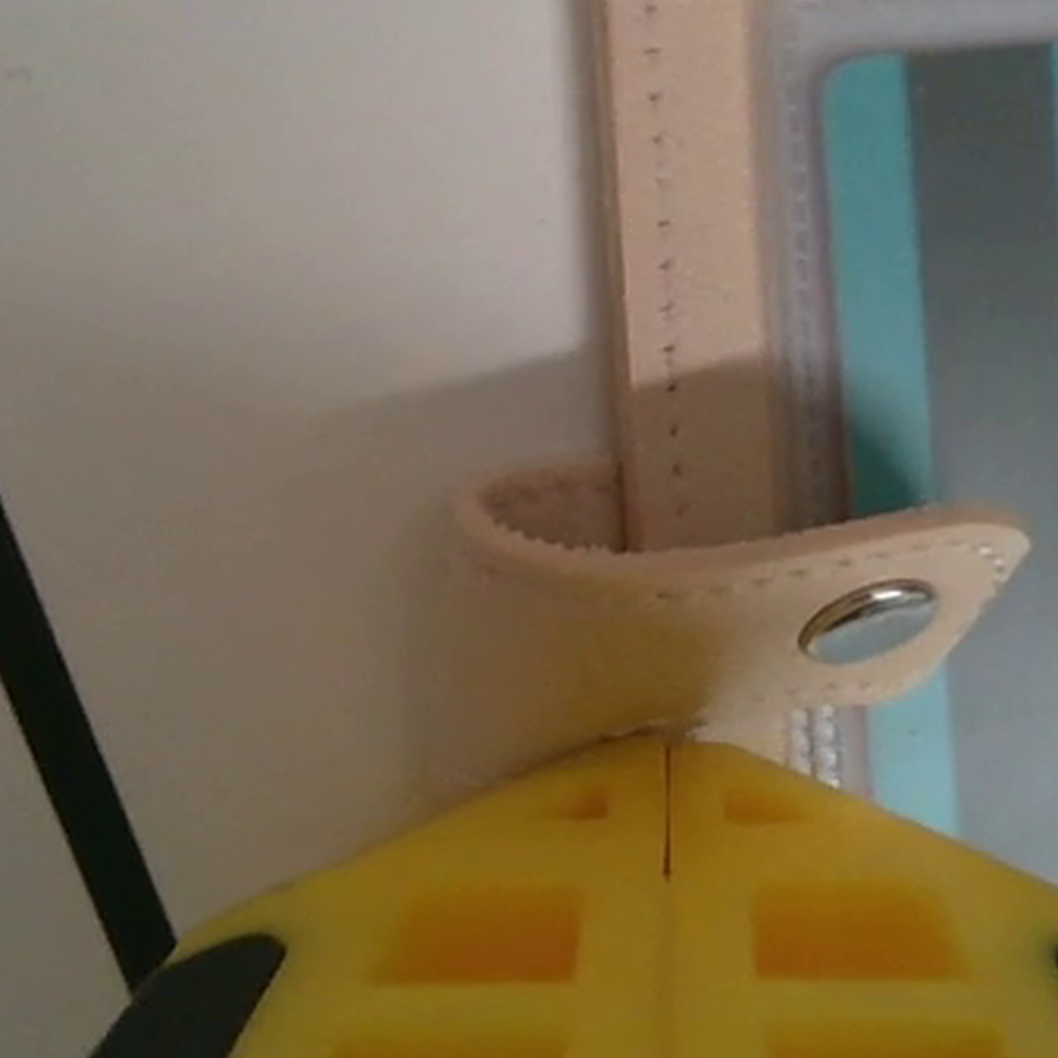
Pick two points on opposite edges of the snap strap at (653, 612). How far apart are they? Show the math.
Actual span ≈ 4.2 cm
Opposite edges: (441, 628), (1000, 587)
Apparent span = √((1000 − 441)² + (628 − 587)²) = 561 px
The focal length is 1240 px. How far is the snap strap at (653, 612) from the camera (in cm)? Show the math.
Depth = focal length × actual span ÷ apparent span = 1240 × 4.2 ÷ 561 = 9.3 cm
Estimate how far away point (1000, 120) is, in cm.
9.2
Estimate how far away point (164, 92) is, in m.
0.077
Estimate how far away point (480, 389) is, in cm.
8.6
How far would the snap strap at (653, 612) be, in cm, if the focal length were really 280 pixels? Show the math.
Depth = focal length × actual span ÷ apparent span = 280 × 4.2 ÷ 561 = 2.1 cm
